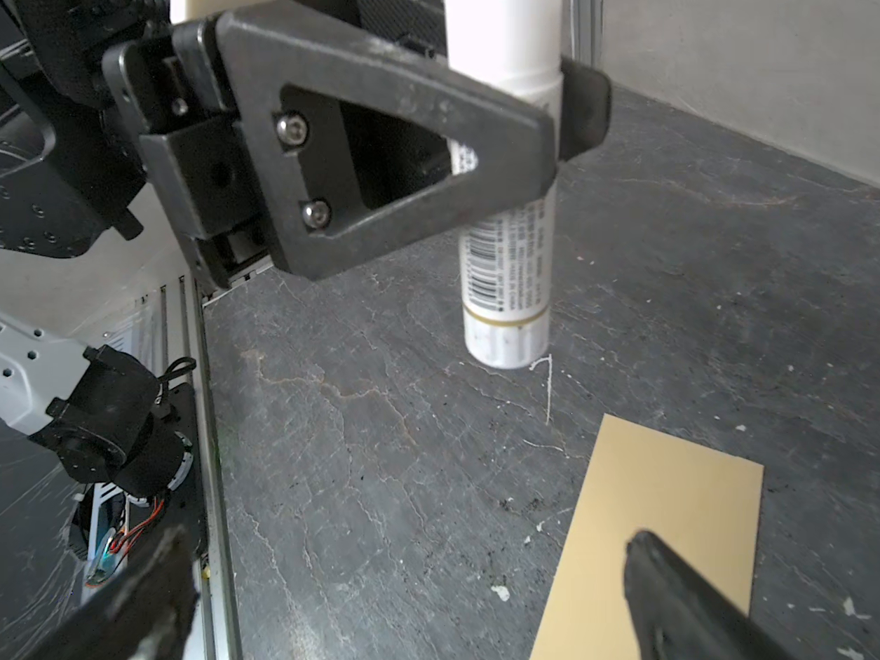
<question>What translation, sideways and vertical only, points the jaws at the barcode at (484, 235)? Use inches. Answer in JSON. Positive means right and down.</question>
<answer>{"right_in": 0.8, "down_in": -1.8}</answer>
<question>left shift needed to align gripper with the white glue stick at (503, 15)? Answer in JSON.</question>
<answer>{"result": false}</answer>
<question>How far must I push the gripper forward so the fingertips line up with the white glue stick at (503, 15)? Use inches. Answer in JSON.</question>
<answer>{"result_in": 1.6}</answer>
